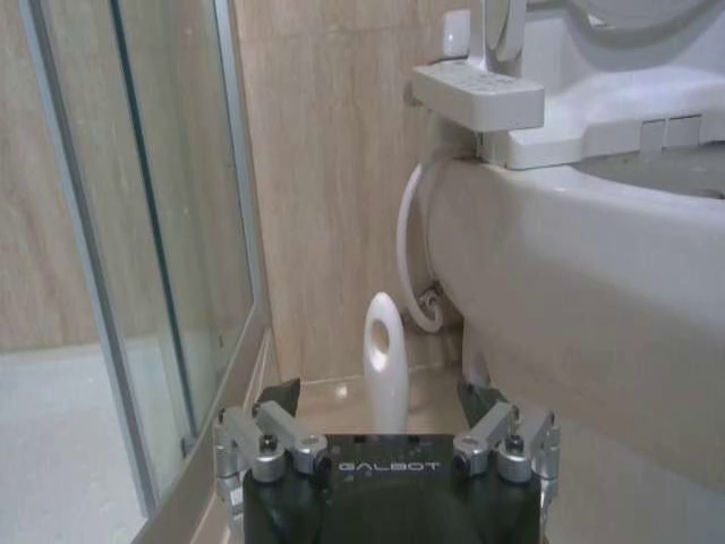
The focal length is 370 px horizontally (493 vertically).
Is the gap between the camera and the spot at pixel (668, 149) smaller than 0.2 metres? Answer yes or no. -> no
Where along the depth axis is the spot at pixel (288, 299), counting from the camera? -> approx. 0.814 metres
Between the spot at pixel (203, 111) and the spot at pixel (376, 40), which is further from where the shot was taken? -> the spot at pixel (376, 40)
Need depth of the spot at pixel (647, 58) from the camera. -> approx. 0.493 metres
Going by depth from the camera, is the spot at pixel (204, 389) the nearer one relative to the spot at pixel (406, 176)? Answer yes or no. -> yes
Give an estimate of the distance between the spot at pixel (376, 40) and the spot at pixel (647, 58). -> approx. 0.462 metres
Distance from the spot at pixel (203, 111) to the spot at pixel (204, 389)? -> approx. 0.353 metres
